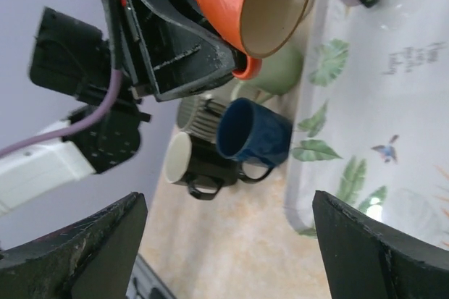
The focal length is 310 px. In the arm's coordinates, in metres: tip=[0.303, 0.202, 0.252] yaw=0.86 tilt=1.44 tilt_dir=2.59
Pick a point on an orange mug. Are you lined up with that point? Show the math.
Orange mug: pixel (253, 7)
Spot straight below the gripper: (432, 255)
Error right in the picture ~ 0.034 m (as if seen from straight overhead; perspective puts the point's pixel left of the landing spot)
Error up in the picture ~ 0.092 m
Picture right, in the arm's axes = (cos(yaw), sin(yaw)) = (cos(0.86), sin(0.86)) = (0.652, 0.758)
Picture up, in the arm's axes = (-sin(yaw), cos(yaw)) = (-0.758, 0.652)
Move = error right * picture right + error up * picture up = 0.034 * (0.652, 0.758) + 0.092 * (-0.758, 0.652) = (-0.048, 0.086) m
New position = tip + move = (0.303, 0.202) + (-0.048, 0.086) = (0.255, 0.288) m
Length of the move = sqrt((-0.048)**2 + 0.086**2) = 0.098 m
Lined up (within 0.02 m)? 0.098 >= 0.02, so no
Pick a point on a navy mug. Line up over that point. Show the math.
Navy mug: pixel (256, 130)
Spot straight below the gripper: (432, 255)
Error right in the picture ~ -0.142 m
Error up in the picture ~ 0.171 m
Picture right, in the arm's axes = (cos(yaw), sin(yaw)) = (cos(0.86), sin(0.86)) = (0.652, 0.758)
Picture up, in the arm's axes = (-sin(yaw), cos(yaw)) = (-0.758, 0.652)
Move = error right * picture right + error up * picture up = -0.142 * (0.652, 0.758) + 0.171 * (-0.758, 0.652) = (-0.222, 0.004) m
New position = tip + move = (0.303, 0.202) + (-0.222, 0.004) = (0.081, 0.206) m
Length of the move = sqrt((-0.222)**2 + 0.004**2) = 0.222 m
Lined up to begin with (within 0.02 m)? 0.222 >= 0.02, so no
